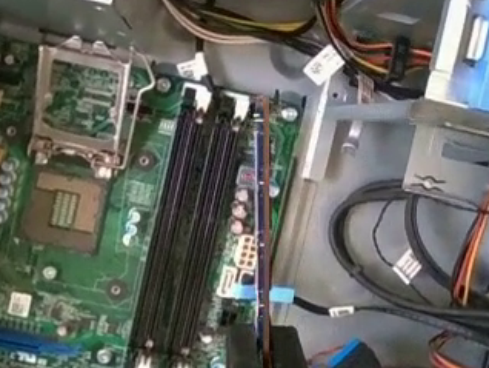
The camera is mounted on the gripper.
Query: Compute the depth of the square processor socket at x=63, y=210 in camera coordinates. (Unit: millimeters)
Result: 337
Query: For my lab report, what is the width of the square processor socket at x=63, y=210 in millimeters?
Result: 42
